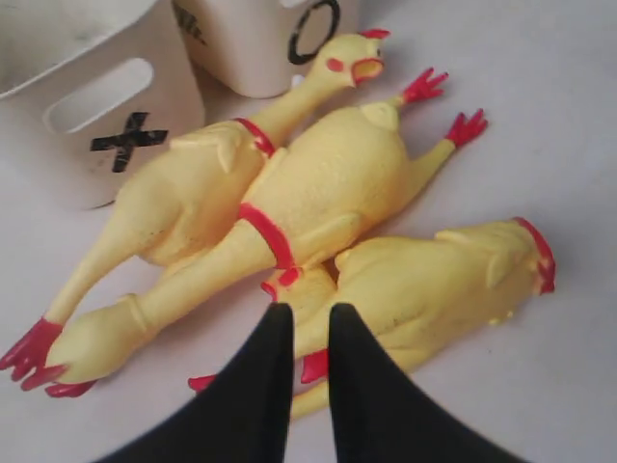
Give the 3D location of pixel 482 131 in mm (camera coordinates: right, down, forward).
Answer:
(151, -68, 412)

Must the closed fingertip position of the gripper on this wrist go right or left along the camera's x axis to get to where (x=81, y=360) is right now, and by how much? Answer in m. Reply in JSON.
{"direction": "left", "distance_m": 0.126}

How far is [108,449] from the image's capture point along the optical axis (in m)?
0.313

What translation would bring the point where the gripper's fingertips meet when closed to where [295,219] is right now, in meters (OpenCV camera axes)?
(-0.009, -0.026, 0.182)

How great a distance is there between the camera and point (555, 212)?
0.364 m

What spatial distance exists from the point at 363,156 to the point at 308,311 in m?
0.107

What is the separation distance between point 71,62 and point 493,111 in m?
0.336

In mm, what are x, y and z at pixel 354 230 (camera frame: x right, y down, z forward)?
(31, 13, 314)

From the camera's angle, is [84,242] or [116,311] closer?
[116,311]

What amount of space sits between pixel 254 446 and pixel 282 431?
3.8 centimetres

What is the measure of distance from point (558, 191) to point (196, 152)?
278 millimetres

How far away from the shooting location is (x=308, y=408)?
0.300 m

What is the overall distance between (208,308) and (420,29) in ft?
1.150

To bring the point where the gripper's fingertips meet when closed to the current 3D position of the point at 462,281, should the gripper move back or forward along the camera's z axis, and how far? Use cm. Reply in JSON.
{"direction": "forward", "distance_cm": 14.7}

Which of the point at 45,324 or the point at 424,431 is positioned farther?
the point at 45,324

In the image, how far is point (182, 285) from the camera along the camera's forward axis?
0.292m

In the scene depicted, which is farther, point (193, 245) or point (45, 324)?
point (193, 245)

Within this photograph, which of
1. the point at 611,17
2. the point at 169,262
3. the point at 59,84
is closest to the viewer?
the point at 59,84

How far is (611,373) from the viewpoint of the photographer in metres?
0.301

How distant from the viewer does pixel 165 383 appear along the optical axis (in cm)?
33.0

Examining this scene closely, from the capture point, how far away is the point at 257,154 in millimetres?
357

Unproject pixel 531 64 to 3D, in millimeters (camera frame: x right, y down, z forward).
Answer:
(210, -136, 449)

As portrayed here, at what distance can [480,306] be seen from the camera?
27.9 cm

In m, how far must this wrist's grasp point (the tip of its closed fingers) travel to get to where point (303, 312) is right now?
0.196

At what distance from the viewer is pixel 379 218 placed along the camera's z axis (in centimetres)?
33.0

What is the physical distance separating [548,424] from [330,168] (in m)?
0.205

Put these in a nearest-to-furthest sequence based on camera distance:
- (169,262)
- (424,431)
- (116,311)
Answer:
(424,431) < (116,311) < (169,262)
